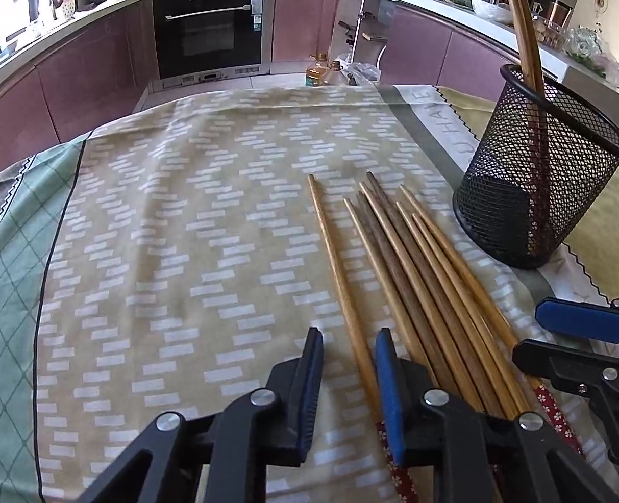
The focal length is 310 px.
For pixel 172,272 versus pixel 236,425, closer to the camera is pixel 236,425.
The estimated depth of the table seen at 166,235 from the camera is 0.162 m.
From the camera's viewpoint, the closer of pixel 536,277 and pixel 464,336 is pixel 464,336.
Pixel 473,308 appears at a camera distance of 0.138 m.
